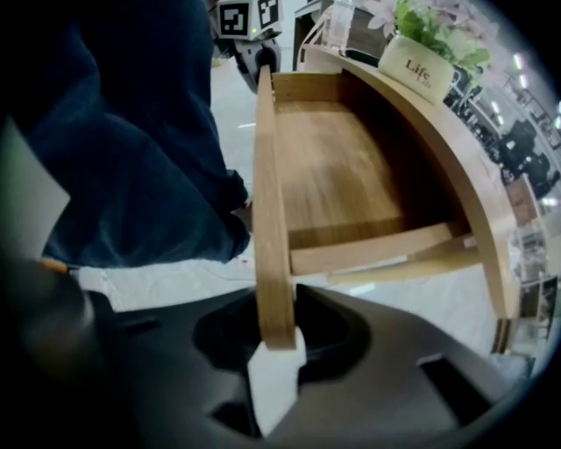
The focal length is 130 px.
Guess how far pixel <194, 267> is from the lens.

Roughly 45.9 centimetres.

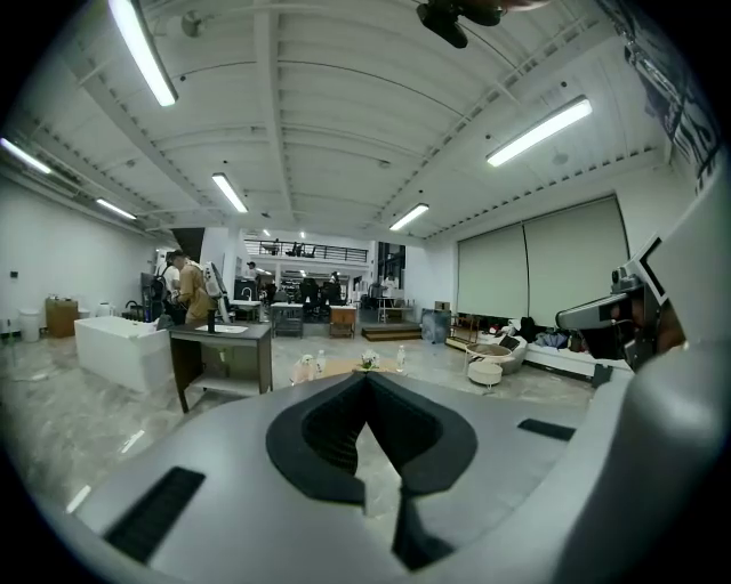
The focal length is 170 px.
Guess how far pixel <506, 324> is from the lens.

Roughly 290.9 centimetres.

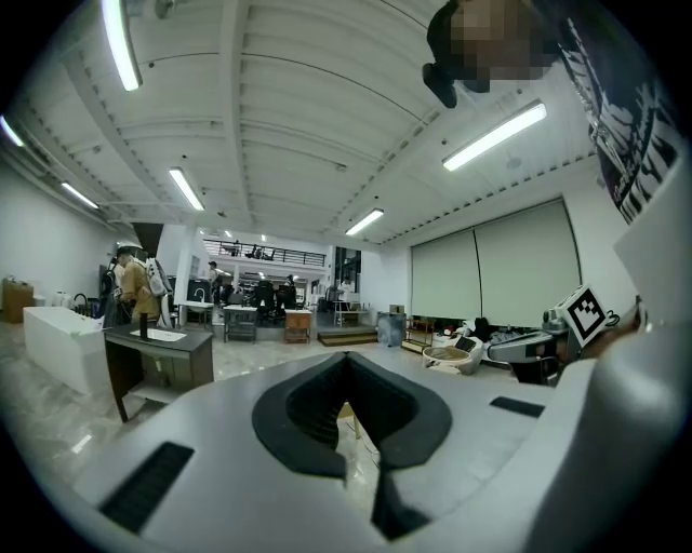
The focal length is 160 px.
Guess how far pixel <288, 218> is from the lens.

Roughly 364.6 centimetres.

